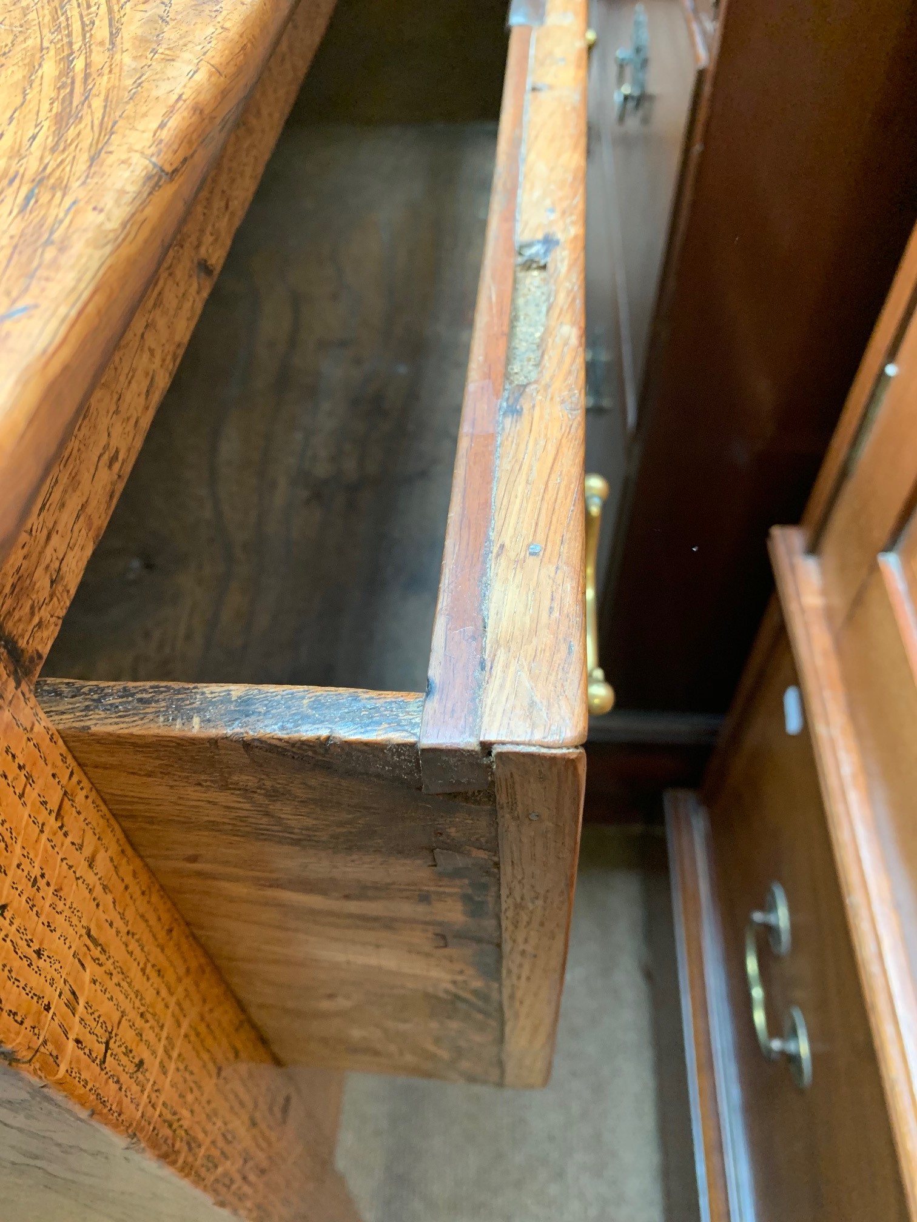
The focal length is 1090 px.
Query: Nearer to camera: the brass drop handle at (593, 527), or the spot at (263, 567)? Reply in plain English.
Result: The brass drop handle at (593, 527), by the look of it.
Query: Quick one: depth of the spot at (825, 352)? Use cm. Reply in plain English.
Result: Its depth is about 49.6 centimetres.
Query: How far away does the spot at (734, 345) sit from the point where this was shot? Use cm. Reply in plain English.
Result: Maybe 50.3 centimetres.
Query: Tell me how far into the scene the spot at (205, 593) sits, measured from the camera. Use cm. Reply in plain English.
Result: It's roughly 54.2 centimetres from the lens.
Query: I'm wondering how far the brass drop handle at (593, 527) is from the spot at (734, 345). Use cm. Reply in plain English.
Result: It's about 13.8 centimetres.
